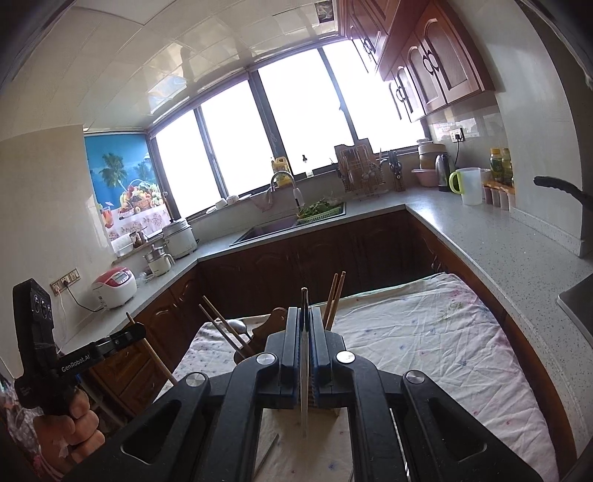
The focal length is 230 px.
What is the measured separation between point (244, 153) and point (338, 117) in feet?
3.00

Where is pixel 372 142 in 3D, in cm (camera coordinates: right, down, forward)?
(59.1, -93.5, 167.6)

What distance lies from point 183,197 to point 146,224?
53.3 cm

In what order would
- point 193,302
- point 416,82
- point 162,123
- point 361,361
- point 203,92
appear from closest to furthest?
point 361,361, point 416,82, point 193,302, point 203,92, point 162,123

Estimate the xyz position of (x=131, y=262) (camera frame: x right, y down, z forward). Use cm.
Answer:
(-136.1, 6.2, 145.4)

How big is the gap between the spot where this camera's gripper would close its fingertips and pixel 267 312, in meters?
1.53

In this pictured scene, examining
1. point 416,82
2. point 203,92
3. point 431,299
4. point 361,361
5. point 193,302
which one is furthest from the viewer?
point 203,92

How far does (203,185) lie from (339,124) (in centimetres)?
143.7

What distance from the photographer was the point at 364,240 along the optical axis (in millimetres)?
1266

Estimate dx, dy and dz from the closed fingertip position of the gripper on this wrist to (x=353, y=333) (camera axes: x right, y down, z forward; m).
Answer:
(0.115, 0.139, 0.351)

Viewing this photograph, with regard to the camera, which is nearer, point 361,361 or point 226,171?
point 361,361

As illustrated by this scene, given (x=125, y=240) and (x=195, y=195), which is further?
(x=195, y=195)

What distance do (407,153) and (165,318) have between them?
78.77 inches

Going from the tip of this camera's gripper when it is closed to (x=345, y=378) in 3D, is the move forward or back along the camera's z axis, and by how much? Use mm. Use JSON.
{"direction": "back", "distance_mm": 59}

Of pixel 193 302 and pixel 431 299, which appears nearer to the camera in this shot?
pixel 431 299

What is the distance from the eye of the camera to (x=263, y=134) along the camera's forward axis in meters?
1.83

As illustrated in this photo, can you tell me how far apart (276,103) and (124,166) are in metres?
1.56

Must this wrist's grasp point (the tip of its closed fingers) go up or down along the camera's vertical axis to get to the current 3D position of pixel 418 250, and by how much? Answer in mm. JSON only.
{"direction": "up", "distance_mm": 59}

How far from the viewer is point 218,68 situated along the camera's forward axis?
4.707ft

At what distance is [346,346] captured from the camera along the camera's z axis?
1.454ft

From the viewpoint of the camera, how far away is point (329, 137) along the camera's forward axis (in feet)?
5.71

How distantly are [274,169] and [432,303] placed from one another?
1615mm

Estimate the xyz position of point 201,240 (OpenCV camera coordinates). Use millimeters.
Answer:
(-994, -144, 2122)

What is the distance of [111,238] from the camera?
140.2 cm

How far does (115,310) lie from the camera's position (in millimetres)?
1016

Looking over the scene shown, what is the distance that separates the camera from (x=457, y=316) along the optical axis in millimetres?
389

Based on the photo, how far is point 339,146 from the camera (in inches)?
61.53
